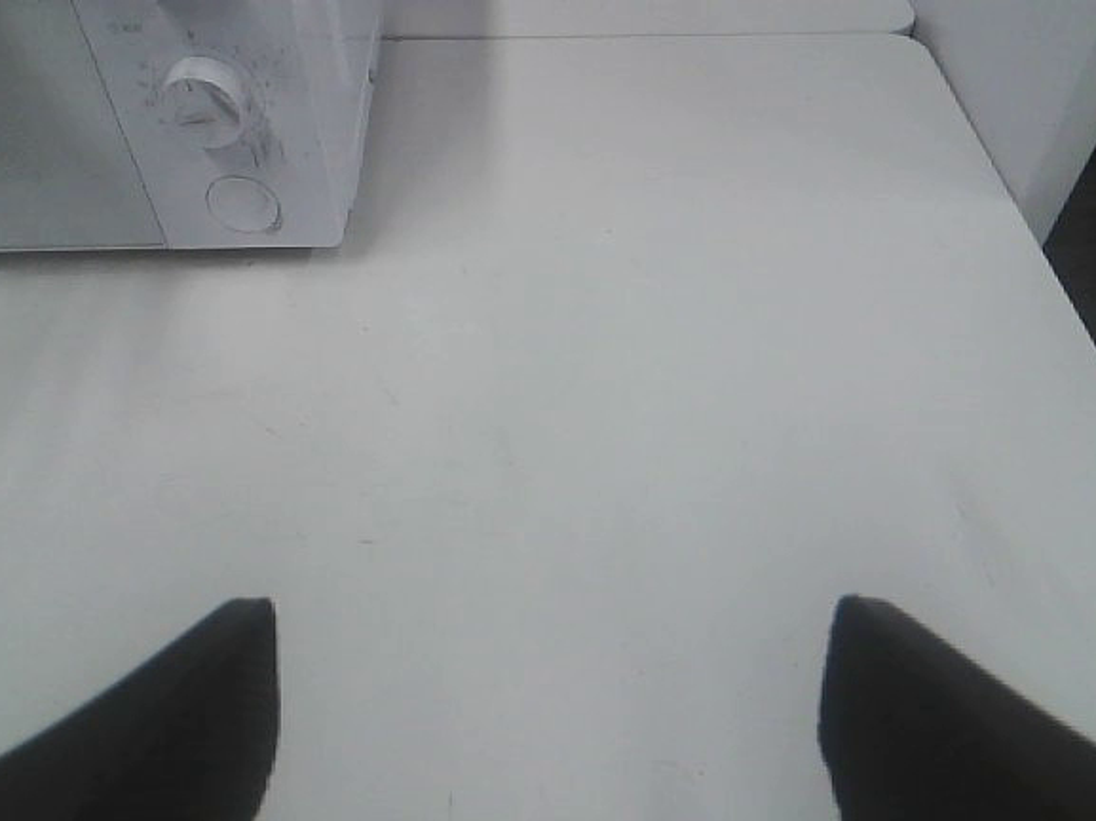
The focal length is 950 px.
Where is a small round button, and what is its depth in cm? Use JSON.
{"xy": [244, 204], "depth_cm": 48.9}
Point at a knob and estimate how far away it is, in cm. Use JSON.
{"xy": [206, 94], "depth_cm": 42.2}
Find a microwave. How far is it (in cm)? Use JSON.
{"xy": [168, 124], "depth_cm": 45.1}
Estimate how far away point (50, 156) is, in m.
0.464
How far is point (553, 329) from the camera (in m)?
0.497
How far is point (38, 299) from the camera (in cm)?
50.9
